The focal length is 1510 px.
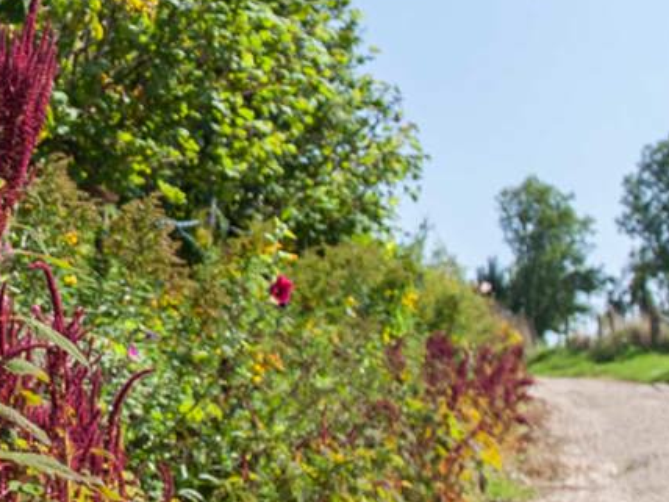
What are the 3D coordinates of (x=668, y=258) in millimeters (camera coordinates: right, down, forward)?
(16423, 306, 81627)

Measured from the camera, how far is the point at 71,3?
21.2 feet

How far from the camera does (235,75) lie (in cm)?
868

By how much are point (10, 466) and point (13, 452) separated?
41 centimetres

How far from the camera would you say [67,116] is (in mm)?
6413

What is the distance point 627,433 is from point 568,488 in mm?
3669

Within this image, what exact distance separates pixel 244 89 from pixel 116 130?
3.26 ft

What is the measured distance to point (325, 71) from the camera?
39.1 feet

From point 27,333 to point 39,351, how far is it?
186 mm

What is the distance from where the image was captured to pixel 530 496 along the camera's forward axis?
27.4 ft

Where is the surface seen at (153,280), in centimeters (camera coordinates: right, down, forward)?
(-59, 10, 481)

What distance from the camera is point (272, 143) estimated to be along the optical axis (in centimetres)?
907

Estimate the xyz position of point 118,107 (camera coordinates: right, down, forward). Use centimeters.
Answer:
(-123, -80, 837)

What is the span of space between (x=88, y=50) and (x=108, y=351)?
3451 mm

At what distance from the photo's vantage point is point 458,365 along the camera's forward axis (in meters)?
8.92

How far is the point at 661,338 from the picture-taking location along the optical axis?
3631 cm

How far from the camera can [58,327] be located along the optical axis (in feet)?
9.76
